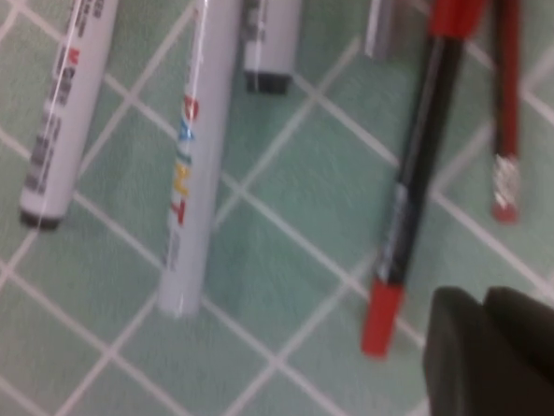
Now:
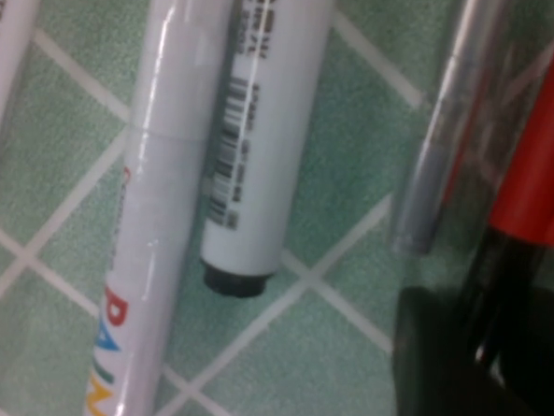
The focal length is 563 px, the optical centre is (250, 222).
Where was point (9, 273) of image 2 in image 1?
[119, 111]
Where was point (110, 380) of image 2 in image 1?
[189, 161]
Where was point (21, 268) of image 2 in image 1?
[128, 106]
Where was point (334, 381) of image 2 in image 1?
[339, 174]
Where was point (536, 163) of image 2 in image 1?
out of view
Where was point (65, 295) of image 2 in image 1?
[156, 124]
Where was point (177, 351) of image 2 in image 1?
[230, 159]
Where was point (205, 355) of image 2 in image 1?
[249, 162]
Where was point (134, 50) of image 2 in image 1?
out of view
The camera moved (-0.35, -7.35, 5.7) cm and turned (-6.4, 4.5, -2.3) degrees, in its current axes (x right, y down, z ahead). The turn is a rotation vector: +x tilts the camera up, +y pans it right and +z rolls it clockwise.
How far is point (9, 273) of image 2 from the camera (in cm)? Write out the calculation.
Match in image 1: (119, 111)
Lens distortion: small
Corrected for the turn = (119, 111) rotated by (6.4, -4.5, 2.3) degrees = (73, 34)
Shift in y = 34 - 273 = -239 px
Pixels from centre = 34 - 222 = -188 px
Depth = (focal length * move down - pixels from centre * move ahead) / shift = (563 * (-7.35) - (-188) * 5.7) / (-239) = (-4138.05 - (-1071.6)) / (-239) = -3066.45 / (-239) = 12.8 cm
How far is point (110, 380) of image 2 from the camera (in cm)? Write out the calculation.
Match in image 1: (189, 161)
Lens distortion: small
Corrected for the turn = (189, 161) rotated by (6.4, -4.5, 2.3) degrees = (146, 92)
Shift in y = 92 - 380 = -288 px
Pixels from centre = 92 - 222 = -130 px
Depth = (focal length * move down - pixels from centre * move ahead) / shift = (563 * (-7.35) - (-130) * 5.7) / (-288) = (-4138.05 - (-741)) / (-288) = -3397.05 / (-288) = 11.8 cm
